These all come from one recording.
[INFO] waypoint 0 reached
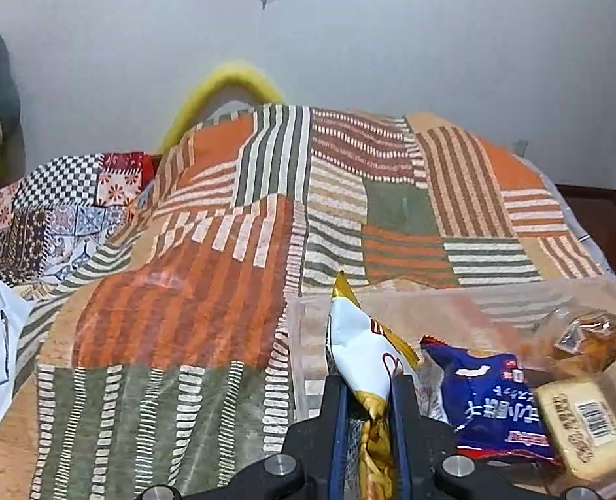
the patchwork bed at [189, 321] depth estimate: 29.5 cm
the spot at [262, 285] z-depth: 40.0 cm
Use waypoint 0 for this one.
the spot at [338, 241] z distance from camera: 48.6 cm
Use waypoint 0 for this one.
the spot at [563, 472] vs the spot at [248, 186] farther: The spot at [248, 186]
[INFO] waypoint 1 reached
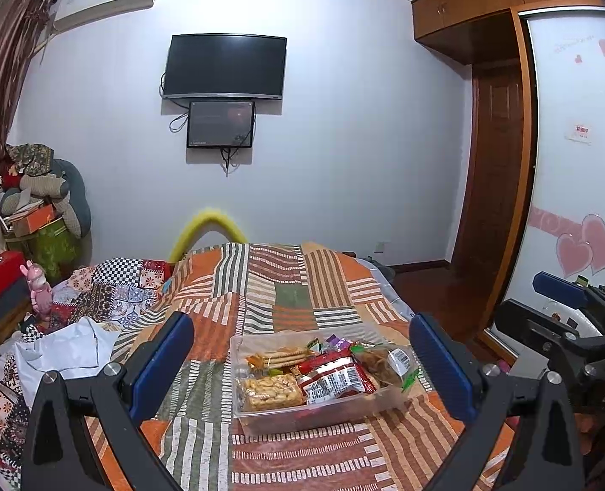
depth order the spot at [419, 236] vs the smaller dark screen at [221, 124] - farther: The spot at [419, 236]
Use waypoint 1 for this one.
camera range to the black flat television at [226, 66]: 122.0 cm
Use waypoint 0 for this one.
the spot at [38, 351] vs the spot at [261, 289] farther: The spot at [261, 289]
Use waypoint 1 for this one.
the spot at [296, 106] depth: 149.2 cm
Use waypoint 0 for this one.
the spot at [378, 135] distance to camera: 68.7 cm
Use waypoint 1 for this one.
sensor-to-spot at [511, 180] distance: 149.5 cm
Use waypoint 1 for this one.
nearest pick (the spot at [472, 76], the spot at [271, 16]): The spot at [271, 16]
